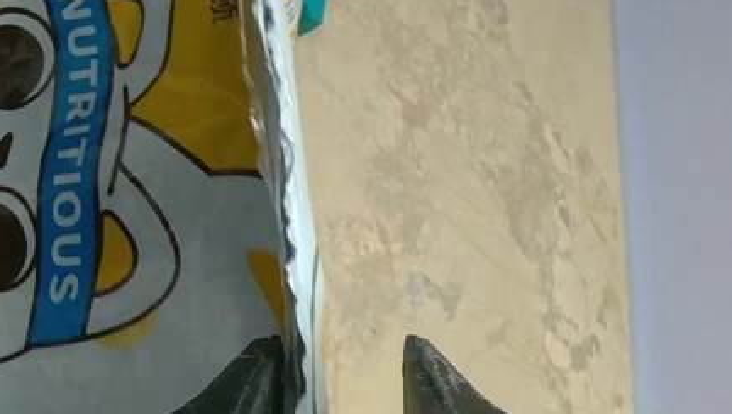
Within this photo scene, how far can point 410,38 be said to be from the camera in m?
0.573

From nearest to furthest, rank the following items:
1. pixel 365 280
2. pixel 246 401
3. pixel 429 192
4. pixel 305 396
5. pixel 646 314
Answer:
pixel 246 401 → pixel 305 396 → pixel 365 280 → pixel 429 192 → pixel 646 314

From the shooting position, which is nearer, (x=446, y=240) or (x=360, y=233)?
(x=360, y=233)

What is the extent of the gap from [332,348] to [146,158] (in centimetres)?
32.0

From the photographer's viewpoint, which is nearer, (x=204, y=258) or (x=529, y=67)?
(x=204, y=258)

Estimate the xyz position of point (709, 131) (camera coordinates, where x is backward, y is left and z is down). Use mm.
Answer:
(-706, -323, -70)

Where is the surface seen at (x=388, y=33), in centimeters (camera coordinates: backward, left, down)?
(-55.8, -1.6, -12.8)

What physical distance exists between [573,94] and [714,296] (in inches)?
8.97

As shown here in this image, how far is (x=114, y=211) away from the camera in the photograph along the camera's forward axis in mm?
178

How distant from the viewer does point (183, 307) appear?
172 millimetres

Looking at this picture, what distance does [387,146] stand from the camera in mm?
539

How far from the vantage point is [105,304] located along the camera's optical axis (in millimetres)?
178

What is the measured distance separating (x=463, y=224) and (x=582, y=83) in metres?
0.228

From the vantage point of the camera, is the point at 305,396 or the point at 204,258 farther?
the point at 204,258

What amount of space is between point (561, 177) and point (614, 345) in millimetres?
165

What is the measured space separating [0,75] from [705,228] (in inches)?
25.77

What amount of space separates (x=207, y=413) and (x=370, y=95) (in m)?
0.449

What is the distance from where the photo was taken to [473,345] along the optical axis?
56.3 centimetres

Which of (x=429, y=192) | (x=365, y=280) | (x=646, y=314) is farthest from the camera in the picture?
(x=646, y=314)

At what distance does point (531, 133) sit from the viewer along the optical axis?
65.0cm

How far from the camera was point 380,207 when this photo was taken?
52.5 centimetres

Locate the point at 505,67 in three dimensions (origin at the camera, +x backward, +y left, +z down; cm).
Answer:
(-64.3, -11.9, -11.8)

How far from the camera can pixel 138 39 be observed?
0.180m
